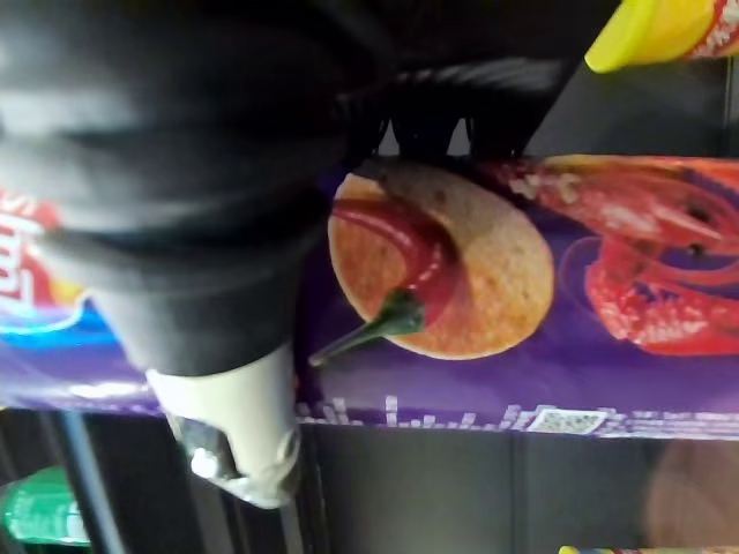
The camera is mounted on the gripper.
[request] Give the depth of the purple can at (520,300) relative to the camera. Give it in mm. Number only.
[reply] 79
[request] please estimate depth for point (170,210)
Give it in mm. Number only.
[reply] 45
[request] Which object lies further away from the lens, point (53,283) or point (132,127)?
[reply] point (53,283)
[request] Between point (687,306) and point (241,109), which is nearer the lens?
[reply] point (241,109)
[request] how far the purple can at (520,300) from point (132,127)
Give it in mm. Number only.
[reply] 76
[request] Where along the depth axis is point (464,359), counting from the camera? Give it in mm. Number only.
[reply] 80
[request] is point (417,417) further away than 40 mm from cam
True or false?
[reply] True
